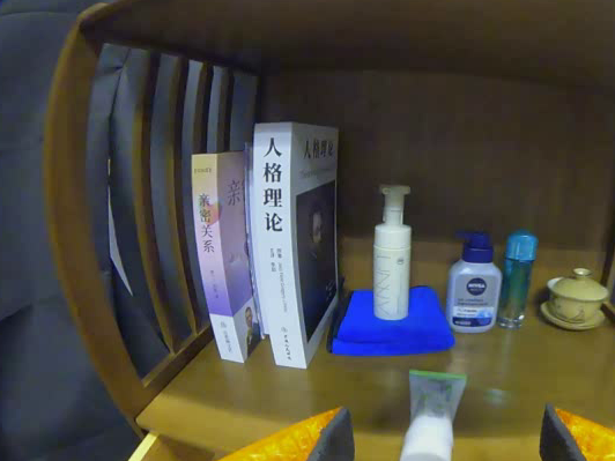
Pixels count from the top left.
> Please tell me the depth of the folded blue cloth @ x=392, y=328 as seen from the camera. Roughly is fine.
approx. 40 cm
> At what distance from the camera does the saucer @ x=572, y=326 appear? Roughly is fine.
approx. 36 cm
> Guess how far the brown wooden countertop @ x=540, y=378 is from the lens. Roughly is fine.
approx. 29 cm
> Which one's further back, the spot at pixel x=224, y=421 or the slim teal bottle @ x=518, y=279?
the slim teal bottle @ x=518, y=279
